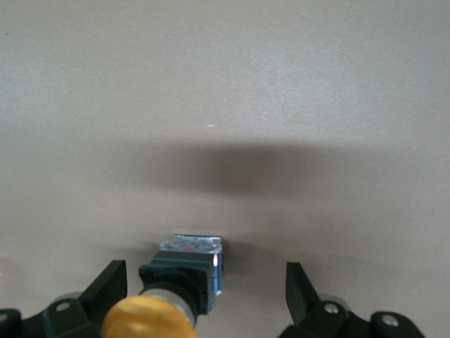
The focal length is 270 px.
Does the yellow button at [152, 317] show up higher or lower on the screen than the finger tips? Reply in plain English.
In the shot, the yellow button at [152, 317] appears lower than the finger tips.
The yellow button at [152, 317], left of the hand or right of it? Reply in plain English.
Left, judging by the image.
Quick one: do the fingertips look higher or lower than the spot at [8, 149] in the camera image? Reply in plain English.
In the camera image, the fingertips appear lower than the spot at [8, 149].
